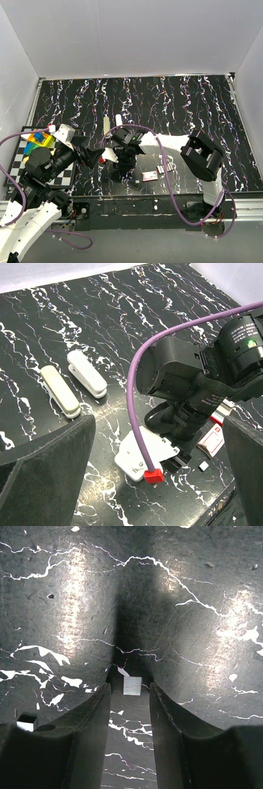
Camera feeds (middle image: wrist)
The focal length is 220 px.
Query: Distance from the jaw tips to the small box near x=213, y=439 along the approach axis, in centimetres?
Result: 13.5
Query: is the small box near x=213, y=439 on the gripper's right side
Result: yes
